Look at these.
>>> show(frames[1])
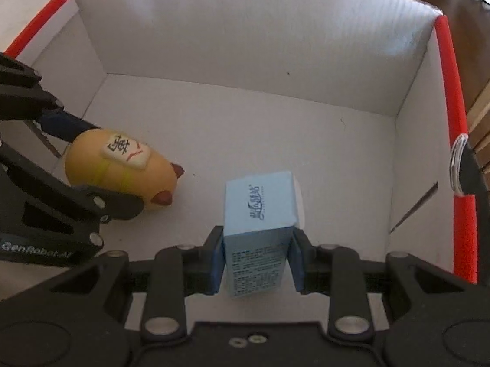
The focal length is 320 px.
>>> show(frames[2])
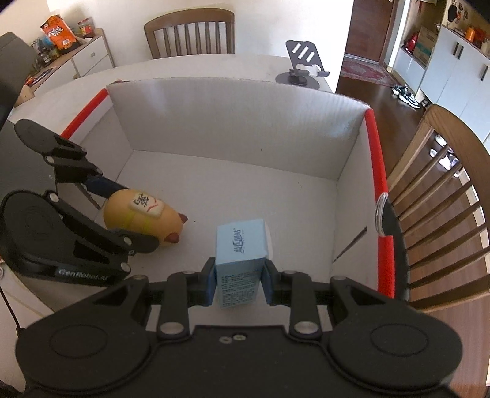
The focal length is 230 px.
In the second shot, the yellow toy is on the left.
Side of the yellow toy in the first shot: left.
